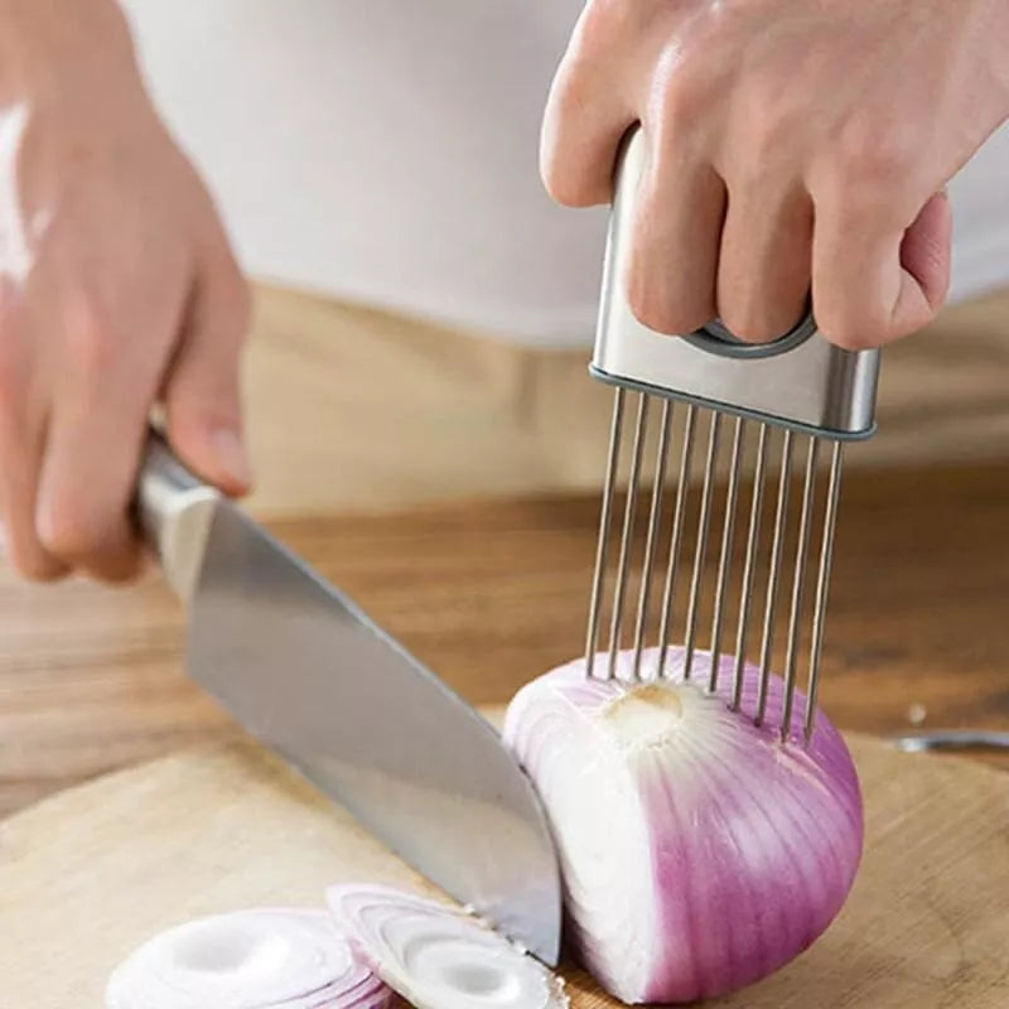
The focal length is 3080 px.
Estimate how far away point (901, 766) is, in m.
0.895
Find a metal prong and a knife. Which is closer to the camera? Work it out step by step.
Metal prong: at (799, 587), depth ~ 77.0 cm
Knife: at (353, 708), depth ~ 87.2 cm
Comparison: 77.0 < 87.2
Closer: metal prong
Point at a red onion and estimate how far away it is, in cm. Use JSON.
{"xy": [686, 824], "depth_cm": 77.3}
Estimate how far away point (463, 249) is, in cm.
116.6
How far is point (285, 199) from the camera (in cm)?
118.6
